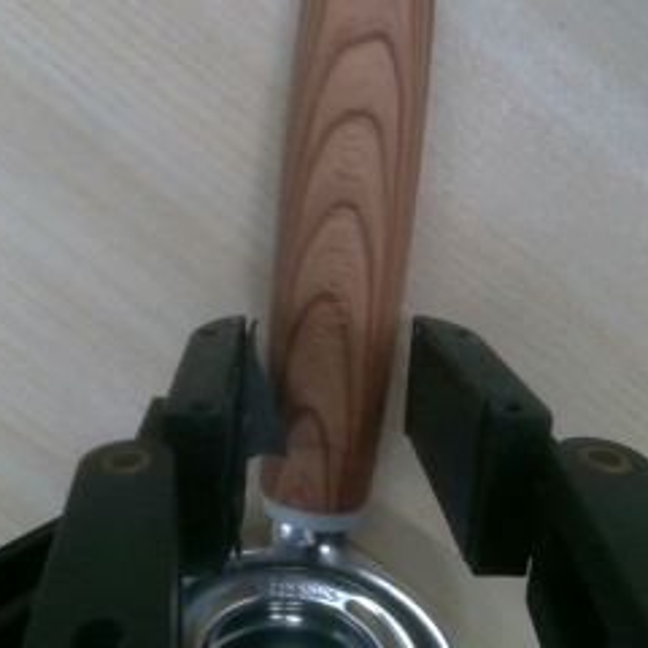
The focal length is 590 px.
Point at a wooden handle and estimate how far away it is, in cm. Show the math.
Position in the image: (349, 230)
Endpoints: (276, 255), (405, 268)
Span in pixels = √((405 - 276)² + (268 - 255)²) = 130 px
True span ≈ 1.9 cm
Distance = focal length × true span / span in pixels = 590 × 1.9 / 130 = 8.6 cm
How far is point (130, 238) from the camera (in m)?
0.120
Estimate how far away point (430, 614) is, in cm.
14.0
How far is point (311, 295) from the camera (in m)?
0.087
